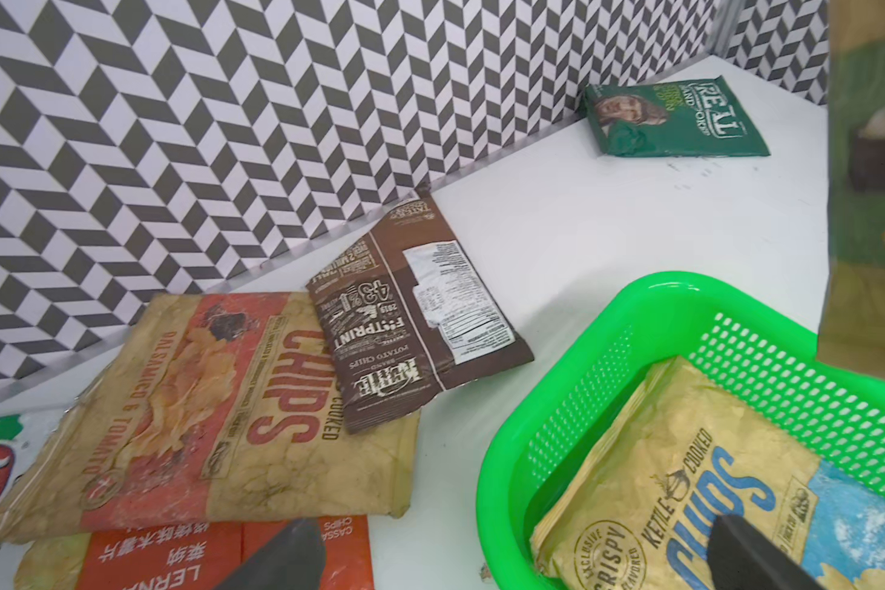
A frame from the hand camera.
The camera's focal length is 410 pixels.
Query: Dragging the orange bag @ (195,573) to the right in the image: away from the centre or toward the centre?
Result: toward the centre
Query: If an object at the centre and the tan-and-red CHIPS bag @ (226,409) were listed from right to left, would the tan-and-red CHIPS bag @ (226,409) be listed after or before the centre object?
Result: after
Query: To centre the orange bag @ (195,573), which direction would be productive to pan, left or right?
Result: left
